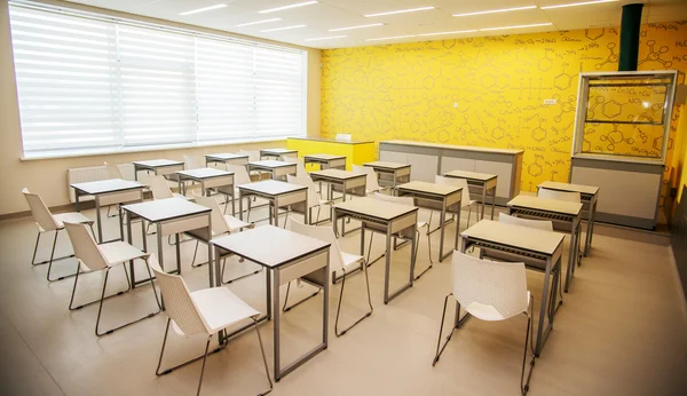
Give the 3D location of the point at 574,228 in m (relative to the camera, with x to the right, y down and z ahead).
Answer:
(2.17, 0.29, 4.05)

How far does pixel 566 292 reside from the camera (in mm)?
4207

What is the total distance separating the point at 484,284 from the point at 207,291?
72.0 inches

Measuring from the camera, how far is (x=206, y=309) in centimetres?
265

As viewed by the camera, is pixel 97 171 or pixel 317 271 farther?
pixel 97 171

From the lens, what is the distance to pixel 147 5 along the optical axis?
676cm

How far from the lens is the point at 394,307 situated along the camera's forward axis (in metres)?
3.77

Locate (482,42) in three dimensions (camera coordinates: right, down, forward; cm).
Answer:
(287, -320, 888)

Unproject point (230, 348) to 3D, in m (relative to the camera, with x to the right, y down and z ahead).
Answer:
(-0.81, 1.08, 3.07)

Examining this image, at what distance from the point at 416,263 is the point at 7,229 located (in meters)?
5.48

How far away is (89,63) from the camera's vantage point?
23.1 feet

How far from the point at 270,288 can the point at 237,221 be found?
1.25 metres

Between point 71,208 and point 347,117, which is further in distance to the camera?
point 347,117

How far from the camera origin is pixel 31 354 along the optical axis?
296 centimetres

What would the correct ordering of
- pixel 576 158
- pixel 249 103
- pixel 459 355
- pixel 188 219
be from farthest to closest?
pixel 249 103
pixel 576 158
pixel 188 219
pixel 459 355

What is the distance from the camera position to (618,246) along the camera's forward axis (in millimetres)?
5629

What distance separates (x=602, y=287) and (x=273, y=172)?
4.60 meters

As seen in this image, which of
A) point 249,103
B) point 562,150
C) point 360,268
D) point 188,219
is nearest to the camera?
point 188,219

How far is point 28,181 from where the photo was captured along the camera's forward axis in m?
6.50

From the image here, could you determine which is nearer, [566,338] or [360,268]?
[566,338]

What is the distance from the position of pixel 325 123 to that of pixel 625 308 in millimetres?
9098

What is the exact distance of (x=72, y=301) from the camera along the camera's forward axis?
145 inches

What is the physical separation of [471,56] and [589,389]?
25.3ft
